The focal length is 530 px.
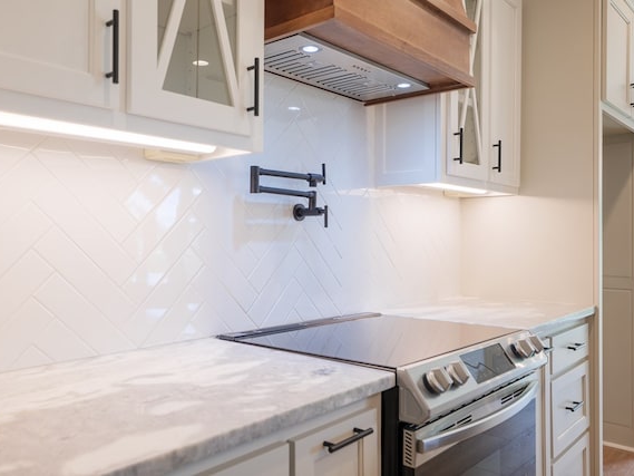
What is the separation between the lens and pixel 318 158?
2.07 m

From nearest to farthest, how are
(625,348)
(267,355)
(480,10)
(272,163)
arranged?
(267,355)
(272,163)
(480,10)
(625,348)

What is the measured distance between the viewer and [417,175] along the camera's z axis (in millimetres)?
2202

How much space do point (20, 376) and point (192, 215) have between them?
0.64m

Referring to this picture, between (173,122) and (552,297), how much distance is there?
2.17 m

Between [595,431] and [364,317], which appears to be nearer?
[364,317]

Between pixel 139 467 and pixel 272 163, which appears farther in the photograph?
pixel 272 163

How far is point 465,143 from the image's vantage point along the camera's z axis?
2322 mm

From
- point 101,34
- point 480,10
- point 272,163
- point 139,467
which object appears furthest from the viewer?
point 480,10

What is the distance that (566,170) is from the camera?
2.65 metres

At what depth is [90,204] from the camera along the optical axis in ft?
4.46

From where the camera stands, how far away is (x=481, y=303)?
8.62ft

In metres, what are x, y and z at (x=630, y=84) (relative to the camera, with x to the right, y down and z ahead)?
(1.70, -0.84, 2.94)

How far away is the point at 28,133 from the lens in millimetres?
1234

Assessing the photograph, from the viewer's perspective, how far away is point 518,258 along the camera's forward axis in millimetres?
2787

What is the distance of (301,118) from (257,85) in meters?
0.63

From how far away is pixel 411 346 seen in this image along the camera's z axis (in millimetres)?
1555

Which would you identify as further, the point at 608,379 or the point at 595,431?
the point at 608,379

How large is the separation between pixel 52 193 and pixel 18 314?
0.30 m

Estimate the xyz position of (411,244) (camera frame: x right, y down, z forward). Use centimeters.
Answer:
(46, 3, 259)

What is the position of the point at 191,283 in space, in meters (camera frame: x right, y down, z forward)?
(-0.38, 0.14, 1.60)

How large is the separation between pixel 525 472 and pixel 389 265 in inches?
39.0

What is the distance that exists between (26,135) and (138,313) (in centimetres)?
54
